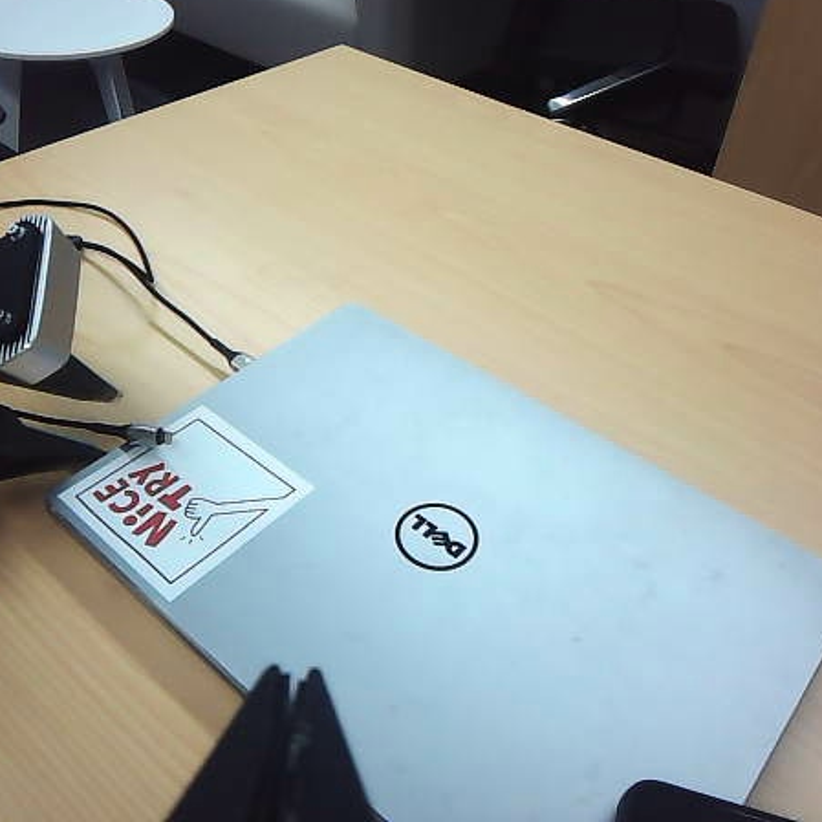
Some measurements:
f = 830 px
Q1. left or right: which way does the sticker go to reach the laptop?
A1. right

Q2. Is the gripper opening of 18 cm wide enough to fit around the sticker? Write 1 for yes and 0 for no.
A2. 1

